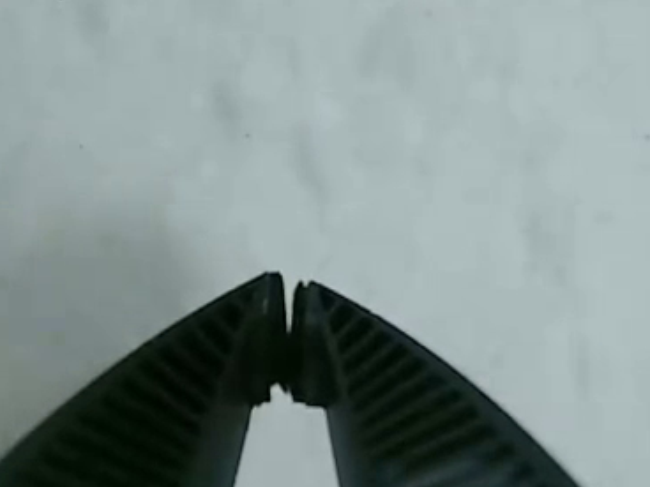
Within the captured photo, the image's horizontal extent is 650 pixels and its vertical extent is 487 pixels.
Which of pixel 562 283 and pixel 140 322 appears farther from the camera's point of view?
pixel 562 283

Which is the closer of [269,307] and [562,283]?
[269,307]

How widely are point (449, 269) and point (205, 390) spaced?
0.086 m

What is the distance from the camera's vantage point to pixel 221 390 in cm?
10.6

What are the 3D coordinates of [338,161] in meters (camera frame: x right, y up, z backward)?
(0.003, 0.018, -0.171)

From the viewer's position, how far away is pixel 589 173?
196 mm

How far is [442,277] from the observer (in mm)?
178

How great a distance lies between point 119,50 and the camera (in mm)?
160

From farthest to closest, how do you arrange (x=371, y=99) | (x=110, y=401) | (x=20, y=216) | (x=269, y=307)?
(x=371, y=99) → (x=20, y=216) → (x=269, y=307) → (x=110, y=401)

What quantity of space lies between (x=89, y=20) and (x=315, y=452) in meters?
0.099

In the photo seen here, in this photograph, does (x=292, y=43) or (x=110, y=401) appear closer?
(x=110, y=401)

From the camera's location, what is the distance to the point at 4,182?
15.1 cm

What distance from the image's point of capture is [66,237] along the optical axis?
0.500ft

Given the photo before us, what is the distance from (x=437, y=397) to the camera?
0.102 metres

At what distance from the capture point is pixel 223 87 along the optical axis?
0.165 metres

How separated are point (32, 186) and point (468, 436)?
0.320 ft

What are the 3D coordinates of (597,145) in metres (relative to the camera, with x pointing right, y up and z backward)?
(0.069, 0.025, -0.198)

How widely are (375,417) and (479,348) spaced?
3.38 inches

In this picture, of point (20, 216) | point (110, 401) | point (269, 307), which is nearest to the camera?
point (110, 401)

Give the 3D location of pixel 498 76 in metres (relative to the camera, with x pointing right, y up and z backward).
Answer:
(0.042, 0.040, -0.188)

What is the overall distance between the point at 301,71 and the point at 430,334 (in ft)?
0.211

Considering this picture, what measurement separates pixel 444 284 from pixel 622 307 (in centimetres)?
5.1

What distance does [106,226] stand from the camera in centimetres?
15.5
